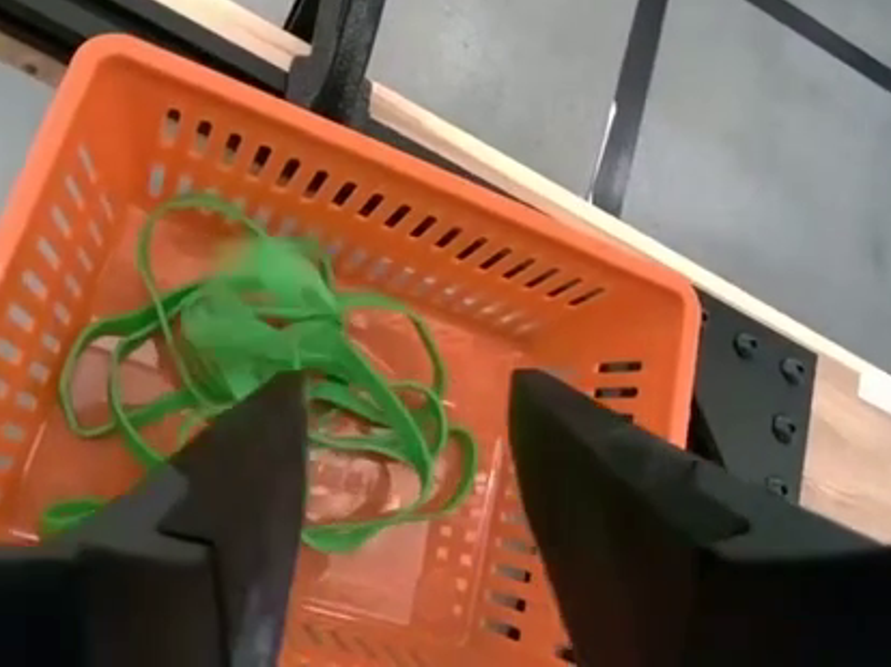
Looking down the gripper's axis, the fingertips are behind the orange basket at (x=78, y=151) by 1.7 inches.
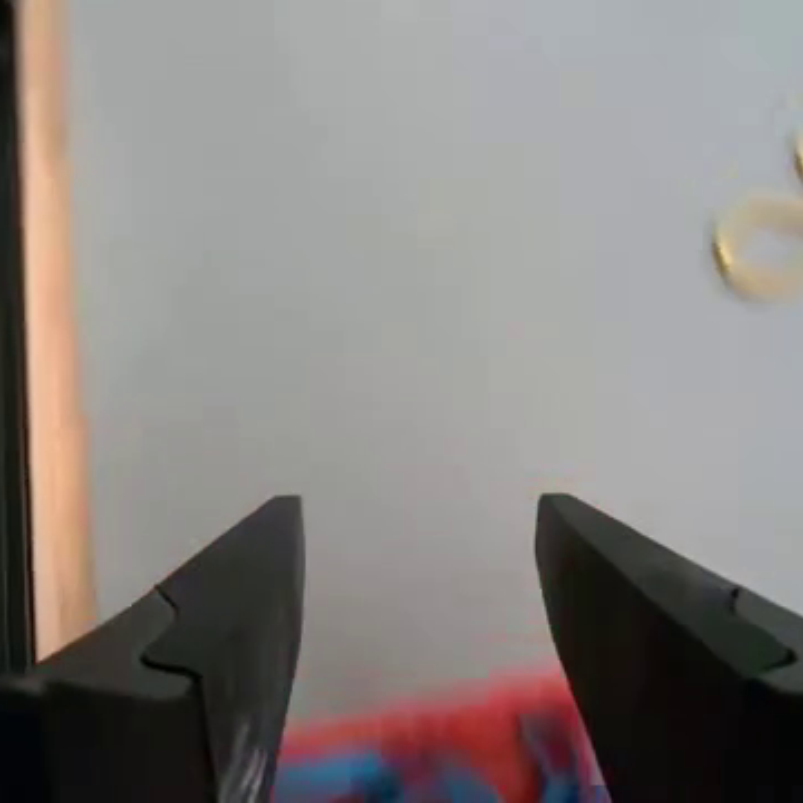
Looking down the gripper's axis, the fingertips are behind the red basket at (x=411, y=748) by 2.1 inches.
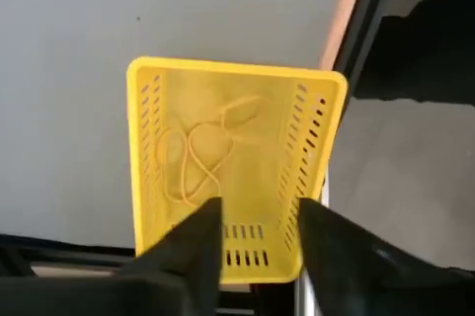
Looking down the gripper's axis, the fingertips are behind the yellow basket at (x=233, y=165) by 5.2 inches.
